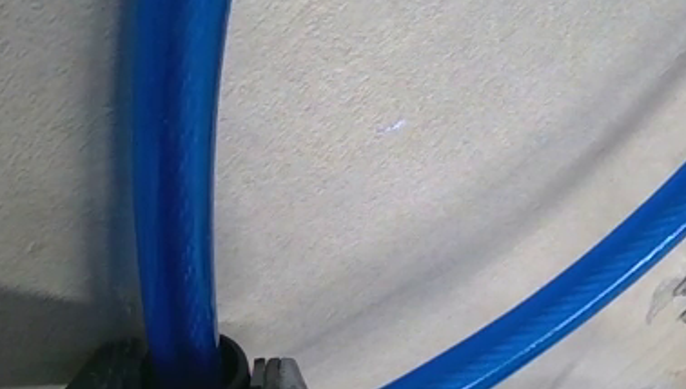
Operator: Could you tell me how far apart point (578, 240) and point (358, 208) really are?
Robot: 10.9 centimetres
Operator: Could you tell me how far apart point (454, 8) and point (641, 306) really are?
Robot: 22.4 centimetres
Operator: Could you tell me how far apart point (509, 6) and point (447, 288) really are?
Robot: 8.2 centimetres
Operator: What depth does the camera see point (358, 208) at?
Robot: 16.5 centimetres
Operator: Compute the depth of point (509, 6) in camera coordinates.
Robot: 15.8 centimetres
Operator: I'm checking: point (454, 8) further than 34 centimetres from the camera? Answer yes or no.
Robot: no
